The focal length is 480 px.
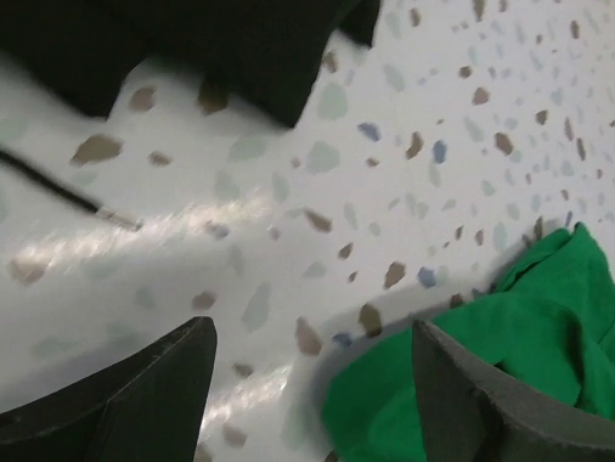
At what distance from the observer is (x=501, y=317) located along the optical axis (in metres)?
0.247

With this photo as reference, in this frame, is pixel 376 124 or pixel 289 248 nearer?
pixel 289 248

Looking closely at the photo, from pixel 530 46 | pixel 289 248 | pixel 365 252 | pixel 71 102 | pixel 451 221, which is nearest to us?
pixel 71 102

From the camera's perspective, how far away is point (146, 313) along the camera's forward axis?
0.192m

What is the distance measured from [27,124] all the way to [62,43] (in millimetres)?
38

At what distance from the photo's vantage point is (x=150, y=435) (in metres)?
0.095

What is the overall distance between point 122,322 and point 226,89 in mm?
113

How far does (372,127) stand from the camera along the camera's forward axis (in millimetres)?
270

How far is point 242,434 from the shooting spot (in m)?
0.206

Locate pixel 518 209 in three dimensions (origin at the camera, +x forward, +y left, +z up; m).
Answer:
(0.336, -0.153, 0.015)

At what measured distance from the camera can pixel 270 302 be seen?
0.727ft

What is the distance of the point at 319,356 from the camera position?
0.759 ft

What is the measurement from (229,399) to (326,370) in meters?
0.052

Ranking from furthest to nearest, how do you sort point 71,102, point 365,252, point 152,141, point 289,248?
point 365,252 → point 289,248 → point 152,141 → point 71,102

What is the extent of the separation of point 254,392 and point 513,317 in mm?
146

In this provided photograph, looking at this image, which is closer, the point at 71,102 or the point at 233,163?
the point at 71,102

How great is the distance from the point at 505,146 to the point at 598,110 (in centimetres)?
16.2

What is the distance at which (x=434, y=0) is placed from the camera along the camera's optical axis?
315 mm

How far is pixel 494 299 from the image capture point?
252mm

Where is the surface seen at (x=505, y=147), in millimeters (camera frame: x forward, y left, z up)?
(337, -143, 60)

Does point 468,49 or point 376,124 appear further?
point 468,49

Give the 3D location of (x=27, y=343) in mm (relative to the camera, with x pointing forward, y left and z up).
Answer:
(170, 98, -40)

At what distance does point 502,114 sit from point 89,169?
280mm
